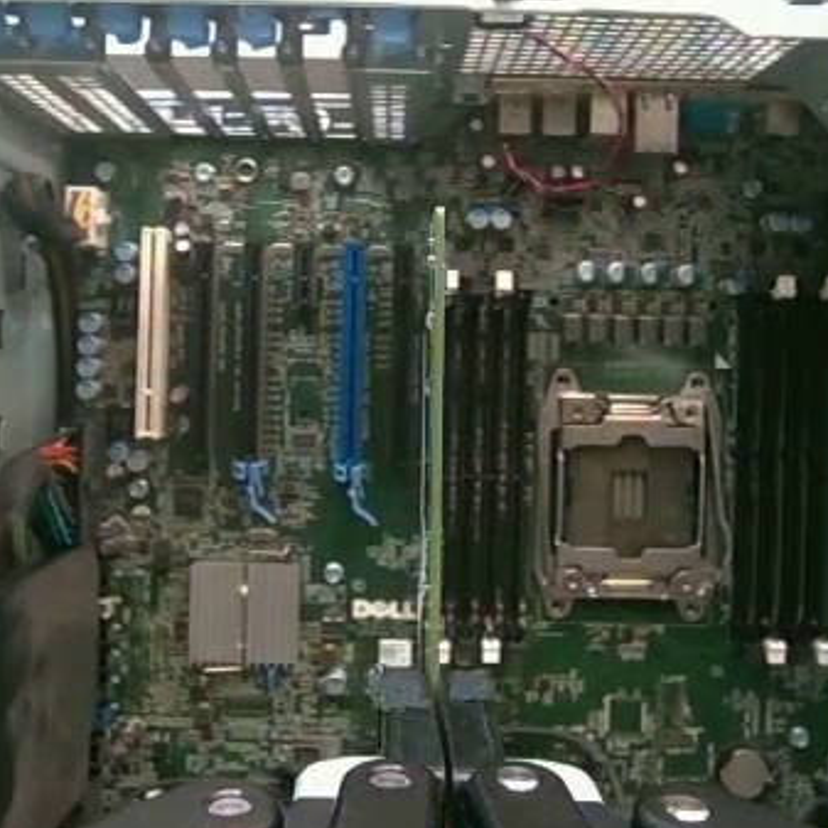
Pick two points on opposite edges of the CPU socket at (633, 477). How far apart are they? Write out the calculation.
Actual size ≈ 8.4 cm
Opposite edges: (631, 597), (635, 393)
Size in pixels = √((635 - 631)² + (597 - 393)²) = 204 px
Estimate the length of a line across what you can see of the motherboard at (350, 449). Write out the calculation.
Actual size ≈ 30.2 cm
Opposite edges: (83, 446), (820, 456)
Size in pixels = √((820 - 83)² + (456 - 446)²) = 737 px
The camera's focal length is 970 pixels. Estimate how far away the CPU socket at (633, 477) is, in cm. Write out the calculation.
Distance = focal length × actual size / size in pixels = 970 × 8.4 / 204 = 39.9 cm
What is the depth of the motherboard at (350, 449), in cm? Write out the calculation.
Distance = focal length × actual size / size in pixels = 970 × 30.2 / 737 = 39.7 cm
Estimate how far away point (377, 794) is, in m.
0.105
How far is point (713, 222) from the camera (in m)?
0.404
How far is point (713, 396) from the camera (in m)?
0.403
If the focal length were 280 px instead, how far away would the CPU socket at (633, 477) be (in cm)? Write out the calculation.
Distance = focal length × actual size / size in pixels = 280 × 8.4 / 204 = 11.5 cm
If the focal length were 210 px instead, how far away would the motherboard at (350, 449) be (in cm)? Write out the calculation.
Distance = focal length × actual size / size in pixels = 210 × 30.2 / 737 = 8.6 cm
